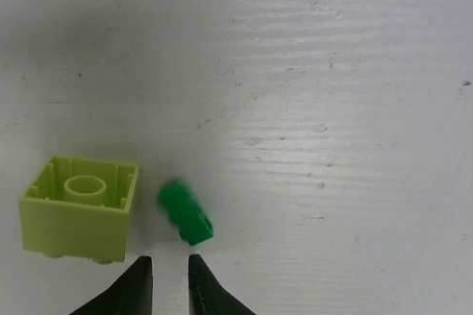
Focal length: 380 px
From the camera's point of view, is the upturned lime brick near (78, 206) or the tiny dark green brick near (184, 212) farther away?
The tiny dark green brick, it's more distant.
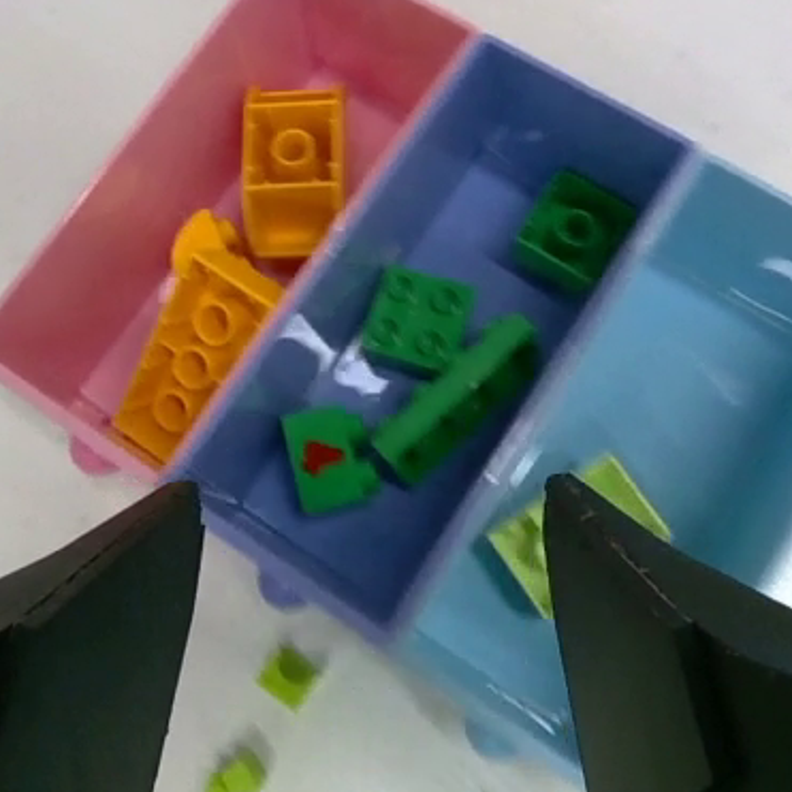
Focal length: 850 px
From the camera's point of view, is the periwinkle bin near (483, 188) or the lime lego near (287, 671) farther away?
The periwinkle bin, it's more distant.
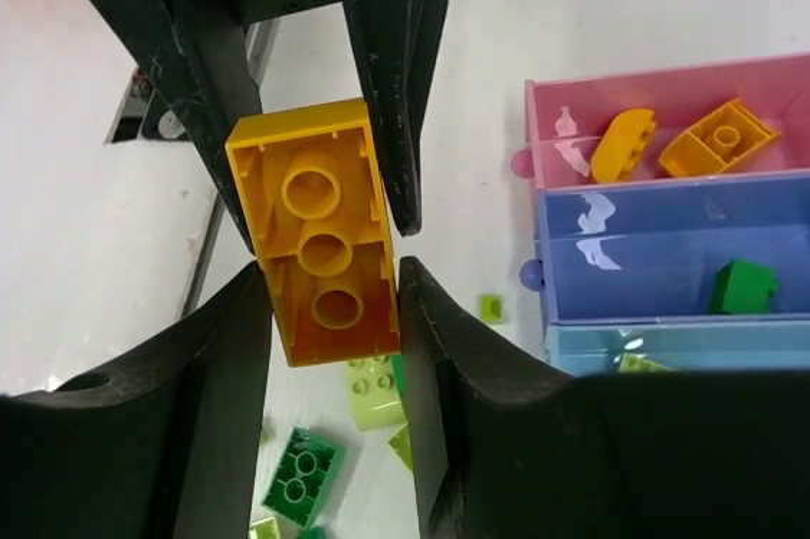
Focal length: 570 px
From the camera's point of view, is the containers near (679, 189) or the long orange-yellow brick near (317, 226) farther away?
The containers, it's more distant.
